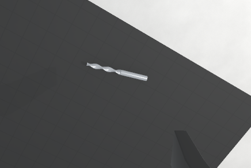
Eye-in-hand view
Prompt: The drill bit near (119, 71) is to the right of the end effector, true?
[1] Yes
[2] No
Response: [1]

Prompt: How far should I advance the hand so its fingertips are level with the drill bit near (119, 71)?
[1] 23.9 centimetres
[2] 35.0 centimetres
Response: [1]

